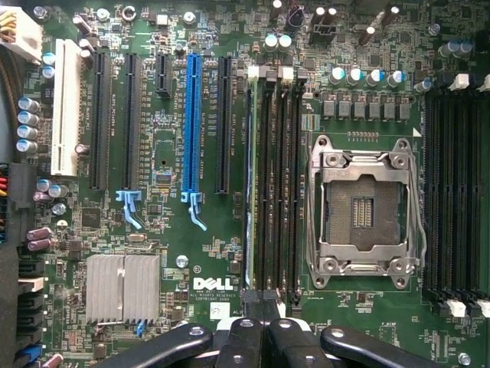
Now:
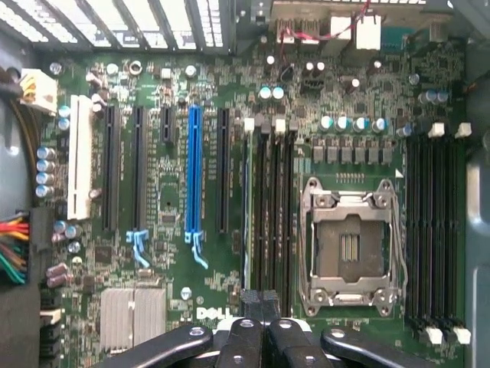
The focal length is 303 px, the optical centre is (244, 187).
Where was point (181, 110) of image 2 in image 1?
[178, 60]
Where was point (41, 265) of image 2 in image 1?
[21, 226]
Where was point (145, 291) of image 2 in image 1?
[137, 258]
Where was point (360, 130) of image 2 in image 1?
[374, 84]
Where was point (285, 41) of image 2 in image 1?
out of view
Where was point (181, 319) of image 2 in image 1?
[176, 289]
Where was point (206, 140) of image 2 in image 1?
[205, 93]
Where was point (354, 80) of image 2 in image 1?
[368, 28]
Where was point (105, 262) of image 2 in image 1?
[93, 226]
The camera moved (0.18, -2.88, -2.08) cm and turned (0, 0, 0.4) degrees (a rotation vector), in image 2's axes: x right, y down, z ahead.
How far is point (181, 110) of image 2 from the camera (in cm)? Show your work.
In image 1: (178, 60)
Lens distortion: small
With the camera's turn undone = (178, 60) rotated by (0, 0, -0.4) degrees = (177, 60)
Parallax in y = 60 − 110 = -50 px
Pixels from centre = 60 − 187 = -127 px
Depth = (focal length × move down − pixels from centre × move ahead) / parallax = (303 × (-2.88) − (-127) × (-2.08)) / (-50) = (-872.64 − 264.16) / (-50) = -1136.8 / (-50) = 22.7 cm
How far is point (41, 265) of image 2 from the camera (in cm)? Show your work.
In image 1: (21, 226)
Lens distortion: small
With the camera's turn undone = (21, 226) rotated by (0, 0, -0.4) degrees = (21, 228)
Parallax in y = 228 − 265 = -37 px
Pixels from centre = 228 − 187 = 41 px
Depth = (focal length × move down − pixels from centre × move ahead) / parallax = (303 × (-2.88) − 41 × (-2.08)) / (-37) = (-872.64 − (-85.28)) / (-37) = -787.36 / (-37) = 21.3 cm
